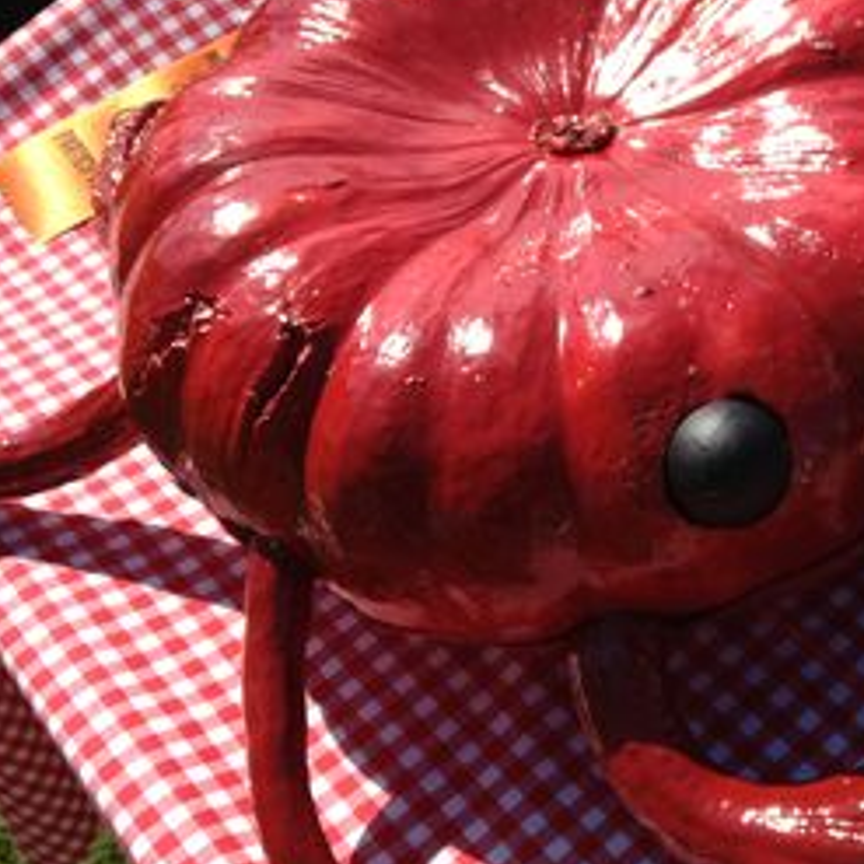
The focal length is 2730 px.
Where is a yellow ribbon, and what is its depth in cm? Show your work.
Location: (78, 148)
Opposite edges: (12, 208), (232, 36)
Span in the image = sqrt((232 - 12)^2 + (208 - 36)^2) = 279 px
True span: about 15.0 cm
Distance from the camera = focal length * true span / span in the image = 2730 * 15.0 / 279 = 146.8 cm
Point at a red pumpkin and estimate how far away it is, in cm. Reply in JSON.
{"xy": [578, 246], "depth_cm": 103.4}
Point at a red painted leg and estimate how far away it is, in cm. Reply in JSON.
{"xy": [292, 792], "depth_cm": 108.9}
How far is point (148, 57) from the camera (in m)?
1.52
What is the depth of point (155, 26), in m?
1.52
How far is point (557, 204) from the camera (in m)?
1.05
